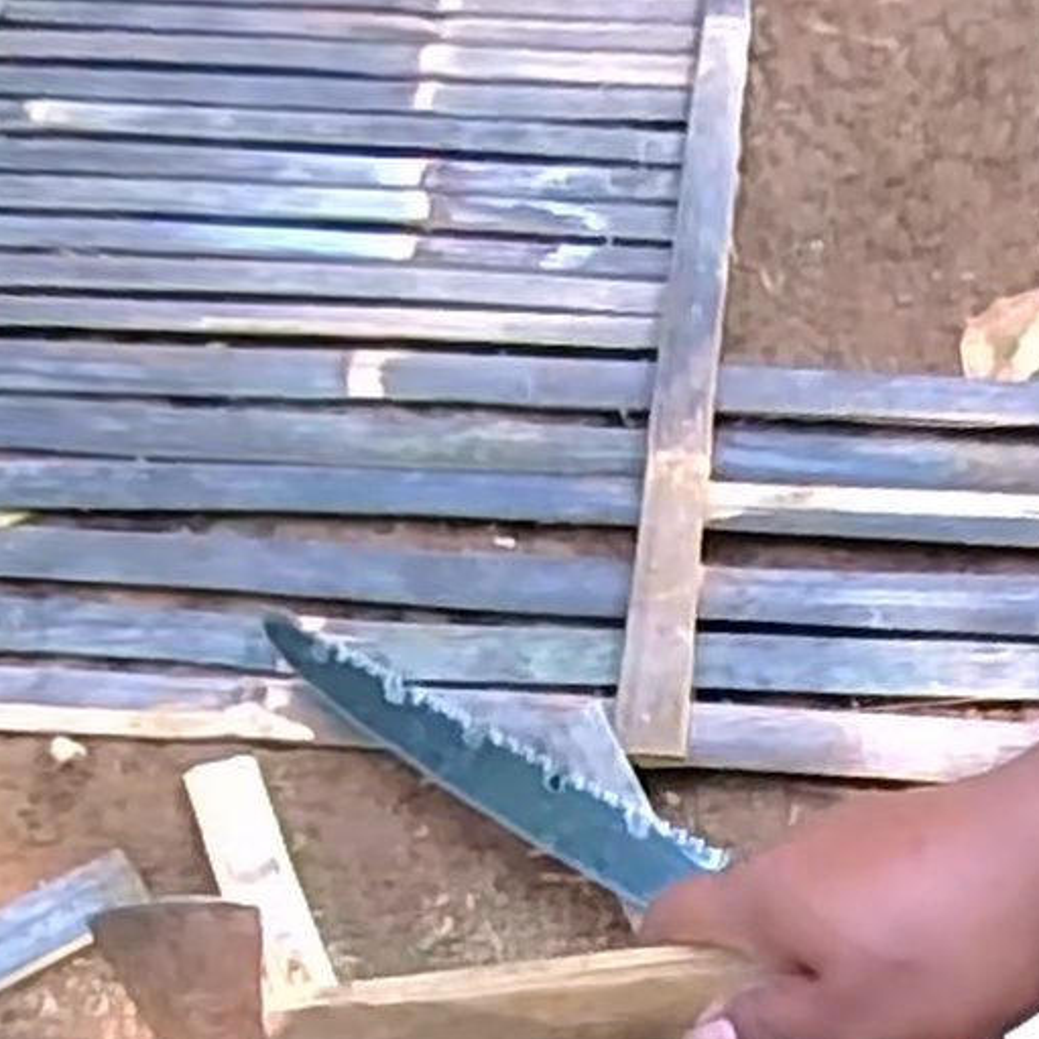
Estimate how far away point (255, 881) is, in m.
0.60
